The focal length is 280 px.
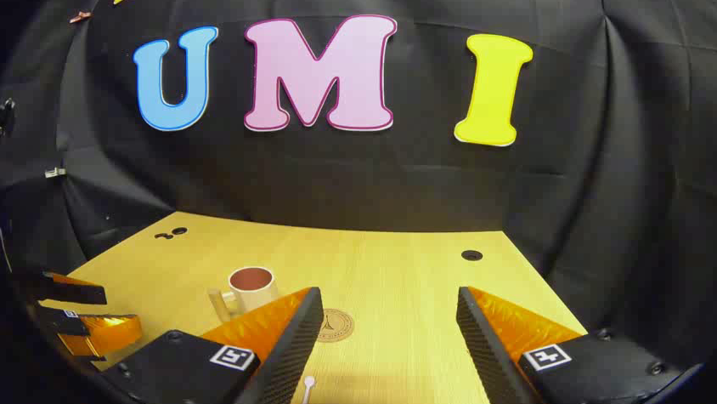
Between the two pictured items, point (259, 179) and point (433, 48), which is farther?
point (259, 179)

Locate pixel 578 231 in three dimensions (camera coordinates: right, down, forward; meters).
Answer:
(0.629, 0.122, 0.600)

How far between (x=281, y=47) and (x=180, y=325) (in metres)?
0.668

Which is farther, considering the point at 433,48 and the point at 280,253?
the point at 280,253

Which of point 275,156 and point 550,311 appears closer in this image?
point 550,311

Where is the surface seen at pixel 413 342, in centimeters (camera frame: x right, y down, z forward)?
(7.6, 24.4, 35.8)

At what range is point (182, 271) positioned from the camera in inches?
20.00

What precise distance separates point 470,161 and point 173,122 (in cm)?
80.3

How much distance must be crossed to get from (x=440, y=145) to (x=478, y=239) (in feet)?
0.974

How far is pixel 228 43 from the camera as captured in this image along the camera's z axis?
49.9cm

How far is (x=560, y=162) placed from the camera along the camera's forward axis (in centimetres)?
59.2

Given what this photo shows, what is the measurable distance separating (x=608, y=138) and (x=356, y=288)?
77.9cm

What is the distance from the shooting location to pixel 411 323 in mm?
399

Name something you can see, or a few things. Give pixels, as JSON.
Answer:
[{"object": "cup", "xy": [251, 288]}]

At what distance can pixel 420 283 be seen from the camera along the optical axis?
0.504 metres

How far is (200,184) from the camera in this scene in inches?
28.10

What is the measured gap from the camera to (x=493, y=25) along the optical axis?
446 millimetres

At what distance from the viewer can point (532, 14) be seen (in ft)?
1.344
